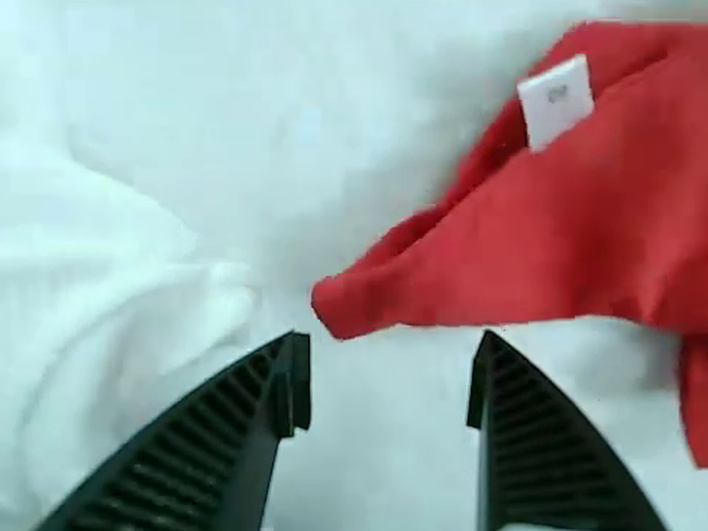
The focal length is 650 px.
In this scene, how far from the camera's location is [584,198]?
0.156 m

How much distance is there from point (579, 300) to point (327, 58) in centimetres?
8.7

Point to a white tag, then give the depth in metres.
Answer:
[555,102], 0.150 metres

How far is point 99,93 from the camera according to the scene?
0.553 ft

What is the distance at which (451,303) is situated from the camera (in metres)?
0.157

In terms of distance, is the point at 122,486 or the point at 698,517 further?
the point at 698,517

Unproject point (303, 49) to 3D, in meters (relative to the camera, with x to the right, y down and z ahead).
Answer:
(-0.013, -0.053, 0.161)

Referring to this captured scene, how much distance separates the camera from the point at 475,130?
165mm

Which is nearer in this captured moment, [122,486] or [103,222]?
[122,486]

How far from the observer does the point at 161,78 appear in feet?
0.545

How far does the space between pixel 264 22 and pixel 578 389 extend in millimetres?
130

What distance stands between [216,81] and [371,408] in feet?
0.333

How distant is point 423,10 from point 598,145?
52 mm

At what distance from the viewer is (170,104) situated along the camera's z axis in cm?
16.8

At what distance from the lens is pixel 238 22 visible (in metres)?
0.160

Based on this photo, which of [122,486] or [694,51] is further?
[694,51]

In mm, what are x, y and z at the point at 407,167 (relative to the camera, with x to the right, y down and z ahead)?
(14, -25, 169)

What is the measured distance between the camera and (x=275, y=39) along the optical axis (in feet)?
0.528
